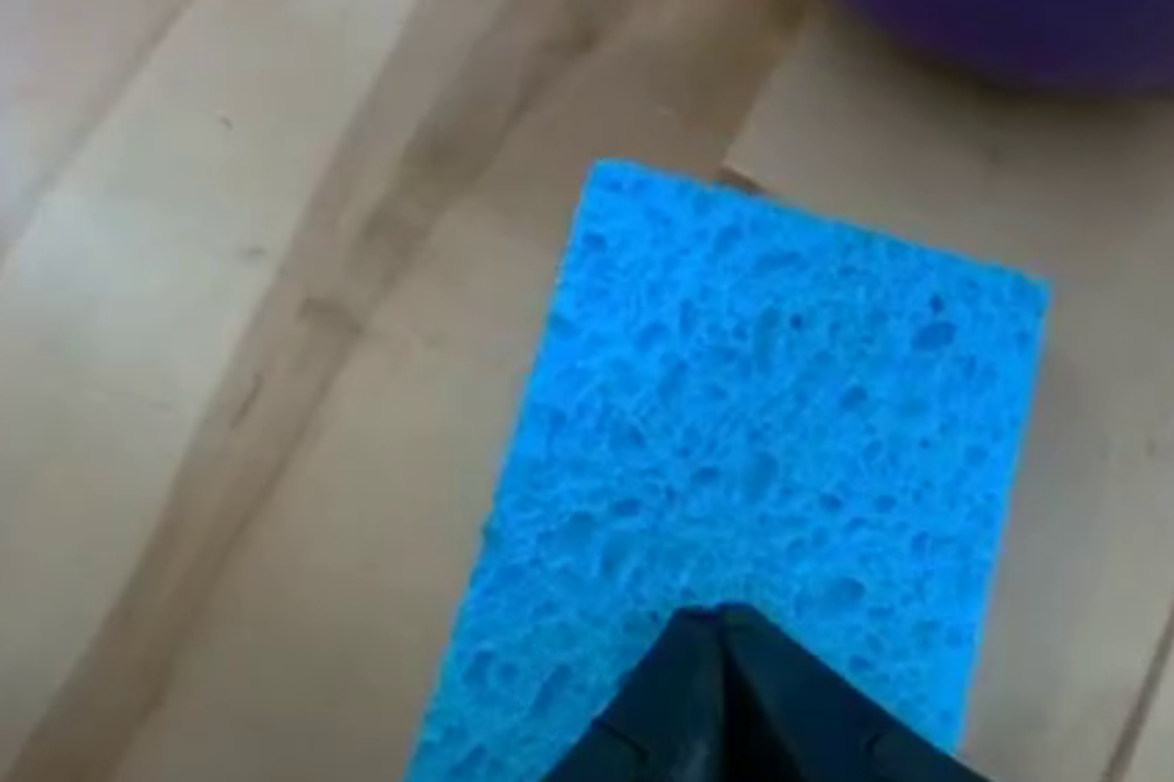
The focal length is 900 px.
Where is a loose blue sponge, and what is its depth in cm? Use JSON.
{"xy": [736, 507], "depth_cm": 10.3}
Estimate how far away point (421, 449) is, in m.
0.124
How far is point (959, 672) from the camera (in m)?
0.100
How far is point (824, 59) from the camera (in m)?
0.138
